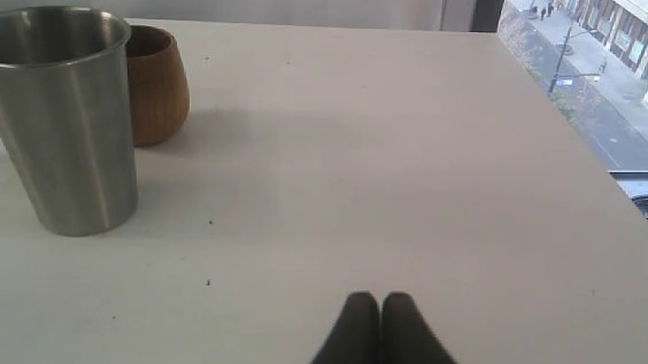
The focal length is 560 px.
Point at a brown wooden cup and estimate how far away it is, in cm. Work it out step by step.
Pixel: (156, 77)
Edges: (153, 28), (163, 140)
Size in pixels = sqrt((163 - 153)^2 + (140 - 28)^2) = 112 px
Actual size: about 9.2 cm
Distance from the camera = focal length * actual size / size in pixels = 560 * 9.2 / 112 = 46.0 cm
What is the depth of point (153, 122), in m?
0.466
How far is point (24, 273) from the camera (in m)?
0.356
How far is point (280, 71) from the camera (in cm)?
65.0
